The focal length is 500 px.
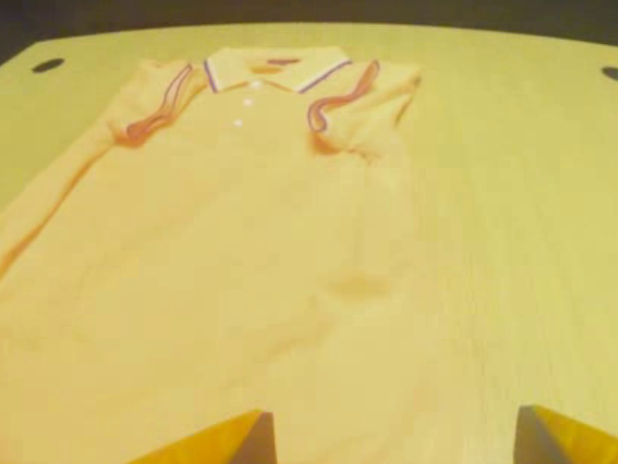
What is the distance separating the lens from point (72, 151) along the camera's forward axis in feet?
1.357

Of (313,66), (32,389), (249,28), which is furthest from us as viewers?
(249,28)

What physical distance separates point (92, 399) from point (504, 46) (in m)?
0.684

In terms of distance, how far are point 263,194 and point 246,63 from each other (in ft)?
0.925

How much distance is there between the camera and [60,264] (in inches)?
12.19

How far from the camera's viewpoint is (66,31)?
0.748m

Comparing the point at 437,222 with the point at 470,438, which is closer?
the point at 470,438

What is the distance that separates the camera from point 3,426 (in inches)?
8.43

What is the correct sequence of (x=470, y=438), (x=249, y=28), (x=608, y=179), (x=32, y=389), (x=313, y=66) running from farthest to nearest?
1. (x=249, y=28)
2. (x=313, y=66)
3. (x=608, y=179)
4. (x=32, y=389)
5. (x=470, y=438)

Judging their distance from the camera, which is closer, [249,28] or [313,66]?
[313,66]

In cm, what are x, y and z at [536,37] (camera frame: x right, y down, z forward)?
(34.9, -35.2, 65.5)

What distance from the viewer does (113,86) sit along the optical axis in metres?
0.549

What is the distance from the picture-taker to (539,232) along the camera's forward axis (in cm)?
31.8

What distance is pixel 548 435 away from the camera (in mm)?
118

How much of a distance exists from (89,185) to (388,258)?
256 mm

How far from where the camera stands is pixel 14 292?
28.9cm

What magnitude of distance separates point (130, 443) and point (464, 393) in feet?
0.570

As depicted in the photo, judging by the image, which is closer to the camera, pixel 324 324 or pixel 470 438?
pixel 470 438

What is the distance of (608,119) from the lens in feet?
1.456

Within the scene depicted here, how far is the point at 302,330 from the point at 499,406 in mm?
116

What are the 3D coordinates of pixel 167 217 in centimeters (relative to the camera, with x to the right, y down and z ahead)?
(-10.4, -1.1, 34.8)

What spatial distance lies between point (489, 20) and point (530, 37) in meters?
0.075

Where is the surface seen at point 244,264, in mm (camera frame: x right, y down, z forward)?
(-41, 24, 310)
